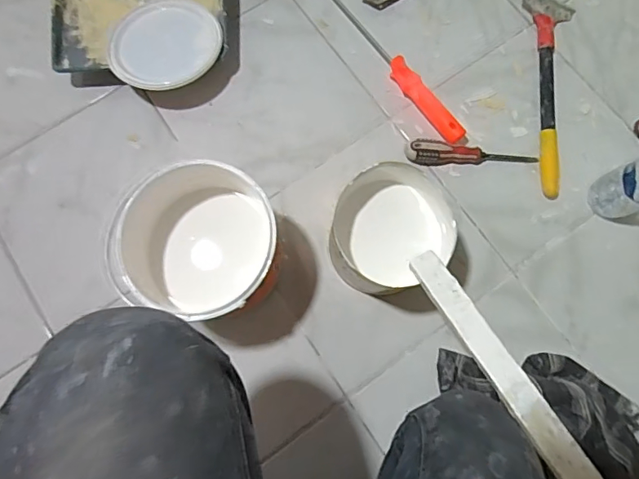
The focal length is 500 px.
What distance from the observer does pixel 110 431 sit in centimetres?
27.5

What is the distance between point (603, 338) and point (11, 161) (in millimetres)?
948

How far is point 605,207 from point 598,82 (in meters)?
0.22

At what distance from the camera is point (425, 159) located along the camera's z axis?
754 mm

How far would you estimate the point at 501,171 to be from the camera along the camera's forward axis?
766mm

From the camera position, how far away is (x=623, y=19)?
32.48 inches

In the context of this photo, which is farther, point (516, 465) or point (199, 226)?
point (199, 226)

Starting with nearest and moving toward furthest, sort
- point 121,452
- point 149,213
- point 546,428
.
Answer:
1. point 121,452
2. point 546,428
3. point 149,213

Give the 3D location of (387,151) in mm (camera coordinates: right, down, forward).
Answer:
(108, -142, 784)

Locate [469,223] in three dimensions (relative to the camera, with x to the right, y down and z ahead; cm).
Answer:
(22.7, -2.7, 75.9)

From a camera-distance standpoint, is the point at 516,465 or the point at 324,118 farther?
the point at 324,118

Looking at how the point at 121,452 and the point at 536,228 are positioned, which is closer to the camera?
the point at 121,452

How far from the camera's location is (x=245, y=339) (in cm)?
70.7

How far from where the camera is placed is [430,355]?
724 millimetres

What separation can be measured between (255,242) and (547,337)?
43.9 cm

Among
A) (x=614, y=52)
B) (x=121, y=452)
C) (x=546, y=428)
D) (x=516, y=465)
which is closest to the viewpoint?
(x=121, y=452)

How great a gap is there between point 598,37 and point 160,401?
884 millimetres

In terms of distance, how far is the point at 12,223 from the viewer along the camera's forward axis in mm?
760

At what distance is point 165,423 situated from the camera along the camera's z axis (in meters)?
0.29

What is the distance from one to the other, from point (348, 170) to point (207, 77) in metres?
0.28

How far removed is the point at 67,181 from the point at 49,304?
18.9 cm

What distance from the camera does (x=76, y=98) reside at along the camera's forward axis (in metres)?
0.83

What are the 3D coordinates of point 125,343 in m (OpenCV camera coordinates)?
(-0.115, 0.061, 0.300)
